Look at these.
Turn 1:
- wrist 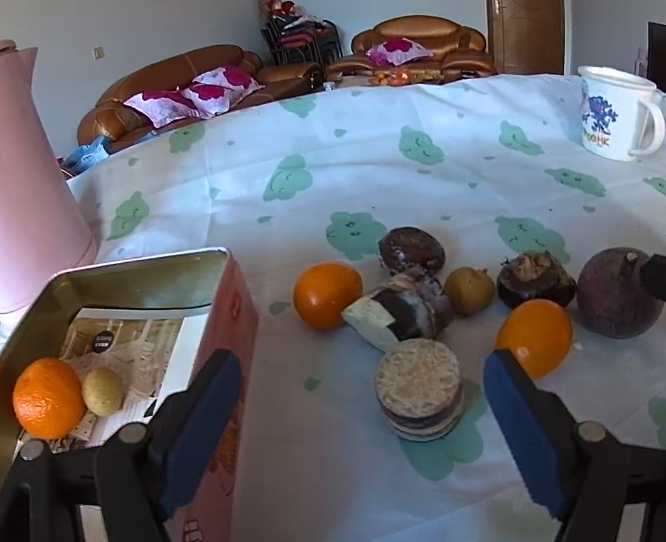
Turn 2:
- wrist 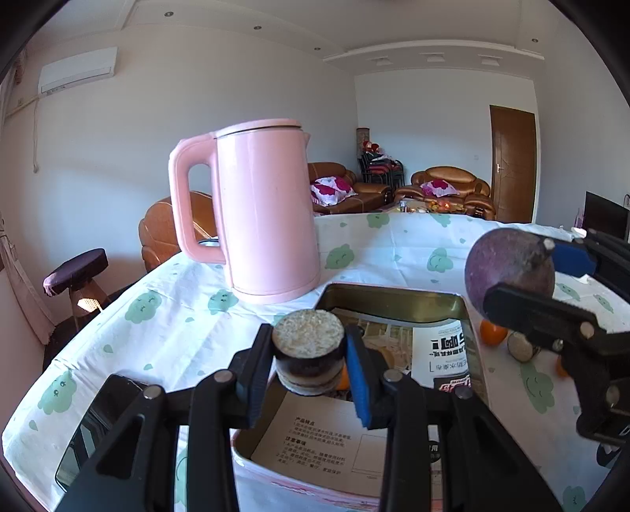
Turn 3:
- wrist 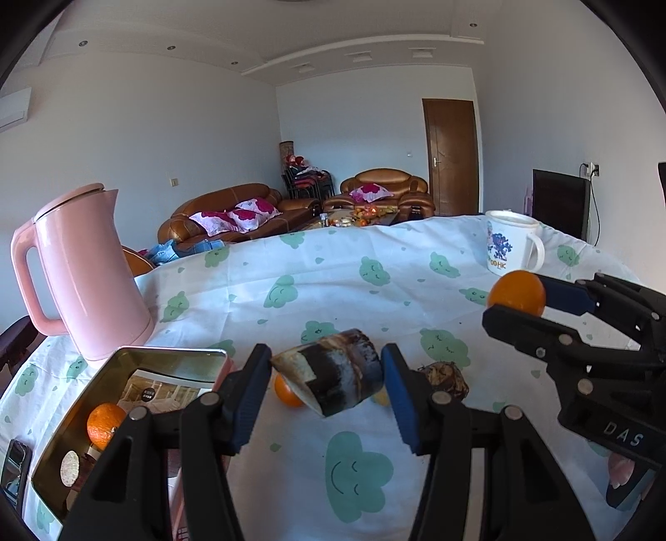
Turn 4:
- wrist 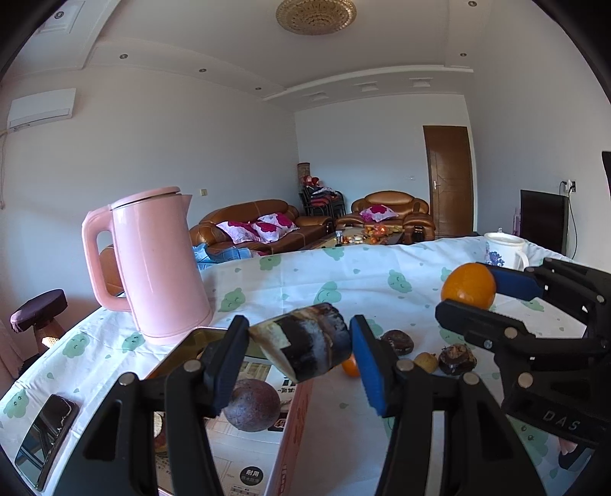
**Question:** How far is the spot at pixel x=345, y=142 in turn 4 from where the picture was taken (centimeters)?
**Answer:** Around 408 centimetres.

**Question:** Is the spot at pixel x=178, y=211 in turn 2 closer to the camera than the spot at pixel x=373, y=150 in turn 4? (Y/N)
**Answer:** Y.

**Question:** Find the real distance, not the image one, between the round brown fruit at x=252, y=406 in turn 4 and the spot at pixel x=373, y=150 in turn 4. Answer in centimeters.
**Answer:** Around 456 centimetres.

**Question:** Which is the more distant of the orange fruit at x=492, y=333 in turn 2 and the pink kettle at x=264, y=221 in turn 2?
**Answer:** The pink kettle.

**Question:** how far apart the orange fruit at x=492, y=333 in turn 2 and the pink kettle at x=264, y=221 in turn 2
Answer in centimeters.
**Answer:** Around 28 centimetres.

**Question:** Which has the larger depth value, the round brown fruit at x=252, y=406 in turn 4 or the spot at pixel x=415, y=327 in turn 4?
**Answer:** The spot at pixel x=415, y=327 in turn 4.

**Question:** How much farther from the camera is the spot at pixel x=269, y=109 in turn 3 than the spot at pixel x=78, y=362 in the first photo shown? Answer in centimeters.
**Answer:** 347 centimetres.

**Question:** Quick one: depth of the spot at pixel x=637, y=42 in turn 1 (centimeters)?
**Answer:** Around 176 centimetres.

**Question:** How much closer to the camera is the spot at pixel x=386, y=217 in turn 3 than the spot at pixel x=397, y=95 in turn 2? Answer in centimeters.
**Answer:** 120 centimetres.

